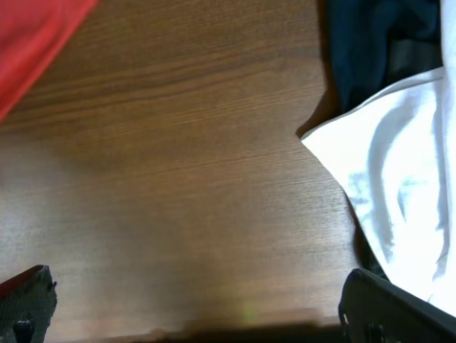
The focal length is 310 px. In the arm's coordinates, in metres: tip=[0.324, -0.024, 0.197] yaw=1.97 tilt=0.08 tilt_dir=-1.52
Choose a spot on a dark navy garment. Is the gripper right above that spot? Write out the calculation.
Dark navy garment: pixel (368, 37)
Going straight down, the gripper lands at: (217, 119)
Offset right in the image ≈ 0.110 m
Offset up in the image ≈ 0.071 m
Image right, in the arm's axes = (cos(yaw), sin(yaw)) = (cos(1.97), sin(1.97)) = (-0.389, 0.921)
Image up, in the arm's axes = (-sin(yaw), cos(yaw)) = (-0.921, -0.389)
Move = offset right × image right + offset up × image up = 0.110 × (-0.389, 0.921) + 0.071 × (-0.921, -0.389) = (-0.108, 0.074) m
Target = tip + move = (0.324, -0.024) + (-0.108, 0.074) = (0.216, 0.050) m
Length of the move = √((-0.108)² + 0.074²) = 0.131 m
Lined up (within 0.02 m)? 0.131 ≥ 0.02, so no
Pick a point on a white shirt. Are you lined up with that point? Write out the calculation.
White shirt: pixel (411, 191)
Going straight down, the gripper lands at: (217, 119)
Offset right in the image ≈ 0.160 m
Offset up in the image ≈ -0.045 m
Image right, in the arm's axes = (cos(yaw), sin(yaw)) = (cos(1.97), sin(1.97)) = (-0.389, 0.921)
Image up, in the arm's axes = (-sin(yaw), cos(yaw)) = (-0.921, -0.389)
Move = offset right × image right + offset up × image up = 0.160 × (-0.389, 0.921) + (-0.045) × (-0.921, -0.389) = (-0.021, 0.165) m
Target = tip + move = (0.324, -0.024) + (-0.021, 0.165) = (0.303, 0.141) m
Length of the move = √((-0.021)² + 0.165²) = 0.166 m
Lined up (within 0.02 m)? 0.166 ≥ 0.02, so no
